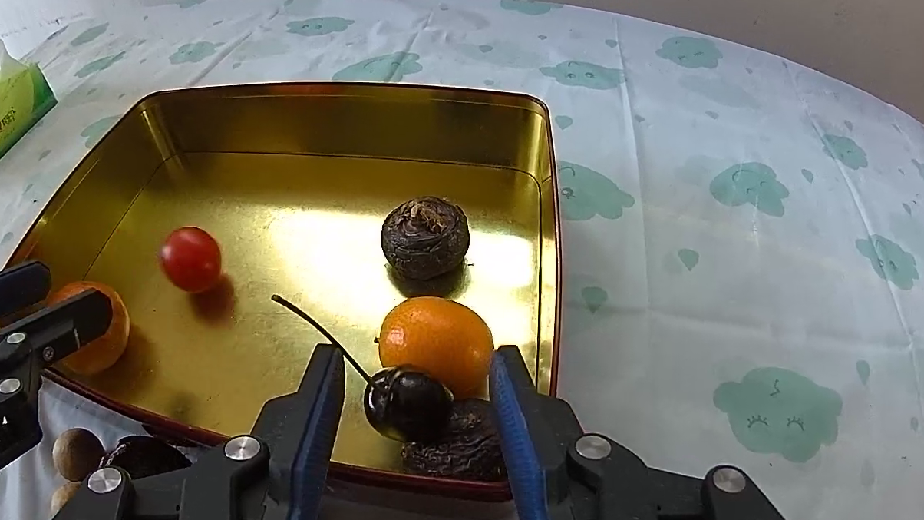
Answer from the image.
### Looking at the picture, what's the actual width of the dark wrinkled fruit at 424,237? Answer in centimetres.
~3.7 centimetres

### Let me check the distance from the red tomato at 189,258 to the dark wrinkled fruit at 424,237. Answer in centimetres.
~10.4 centimetres

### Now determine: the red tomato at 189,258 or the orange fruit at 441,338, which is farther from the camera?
the red tomato

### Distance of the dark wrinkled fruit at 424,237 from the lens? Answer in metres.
~0.192 metres

